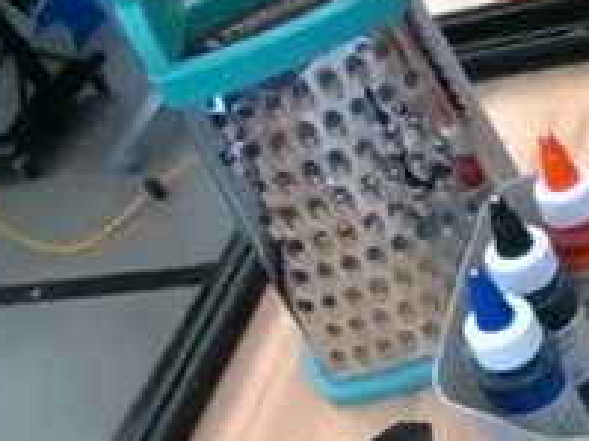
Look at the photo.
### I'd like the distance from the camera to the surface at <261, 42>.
0.405 metres

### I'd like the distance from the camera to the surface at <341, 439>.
0.486 metres

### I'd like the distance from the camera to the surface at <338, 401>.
0.505 metres

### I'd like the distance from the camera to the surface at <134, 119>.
3.079 metres

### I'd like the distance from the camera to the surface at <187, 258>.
2.432 metres

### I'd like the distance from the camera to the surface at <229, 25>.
0.444 metres

